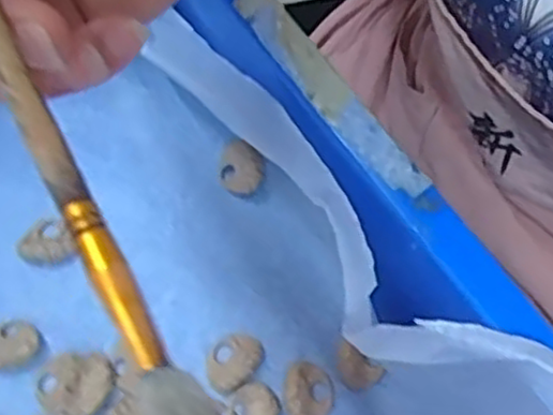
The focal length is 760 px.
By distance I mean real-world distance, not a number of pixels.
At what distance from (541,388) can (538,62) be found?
10.1 centimetres

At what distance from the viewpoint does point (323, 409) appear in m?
0.288

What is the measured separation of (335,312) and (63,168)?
0.587ft

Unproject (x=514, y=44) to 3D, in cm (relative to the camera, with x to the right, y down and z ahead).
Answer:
(7.8, -5.3, 24.2)

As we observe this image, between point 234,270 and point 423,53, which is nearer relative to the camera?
point 234,270

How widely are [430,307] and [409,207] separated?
3.2cm

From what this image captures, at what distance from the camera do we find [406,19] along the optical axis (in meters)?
0.440

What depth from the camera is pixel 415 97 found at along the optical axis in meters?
0.413

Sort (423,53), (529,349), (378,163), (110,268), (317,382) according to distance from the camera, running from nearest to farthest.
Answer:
(110,268)
(529,349)
(378,163)
(317,382)
(423,53)

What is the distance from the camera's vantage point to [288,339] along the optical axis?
0.985ft

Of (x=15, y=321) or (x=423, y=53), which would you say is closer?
(x=15, y=321)

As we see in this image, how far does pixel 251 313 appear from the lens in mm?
306

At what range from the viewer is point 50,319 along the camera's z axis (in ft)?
1.011

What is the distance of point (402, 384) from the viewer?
0.285 m

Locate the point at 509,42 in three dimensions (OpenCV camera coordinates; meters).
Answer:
(0.076, -0.054, 0.244)

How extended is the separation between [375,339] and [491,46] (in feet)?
0.363

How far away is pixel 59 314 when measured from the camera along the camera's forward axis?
12.17 inches

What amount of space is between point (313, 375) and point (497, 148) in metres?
0.122

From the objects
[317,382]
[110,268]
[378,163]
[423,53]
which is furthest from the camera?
[423,53]

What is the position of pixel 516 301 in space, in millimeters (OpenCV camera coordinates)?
(72, 28, 226)

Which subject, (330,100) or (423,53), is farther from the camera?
(423,53)

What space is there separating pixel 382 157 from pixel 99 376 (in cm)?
13.7

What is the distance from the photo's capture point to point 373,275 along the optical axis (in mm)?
247
